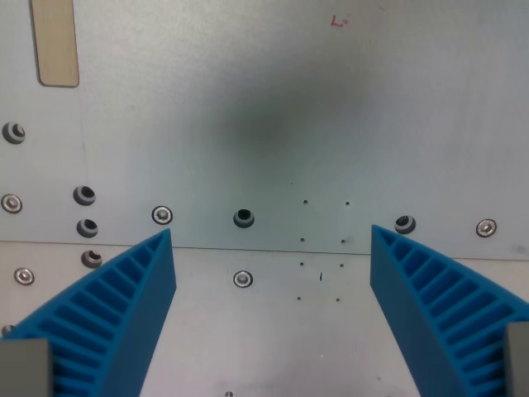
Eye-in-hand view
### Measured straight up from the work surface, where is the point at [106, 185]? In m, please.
0.000 m.

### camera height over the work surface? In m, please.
0.394 m.

